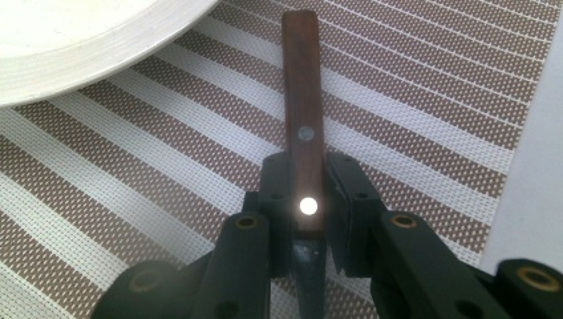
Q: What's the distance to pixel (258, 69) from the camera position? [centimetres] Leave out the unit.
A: 13
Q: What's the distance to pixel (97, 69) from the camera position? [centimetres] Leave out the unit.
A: 9
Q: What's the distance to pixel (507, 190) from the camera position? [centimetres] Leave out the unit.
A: 11
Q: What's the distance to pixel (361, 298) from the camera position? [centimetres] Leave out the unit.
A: 10
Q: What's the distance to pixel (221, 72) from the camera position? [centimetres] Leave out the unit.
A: 13
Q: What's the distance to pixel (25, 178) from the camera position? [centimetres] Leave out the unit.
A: 12
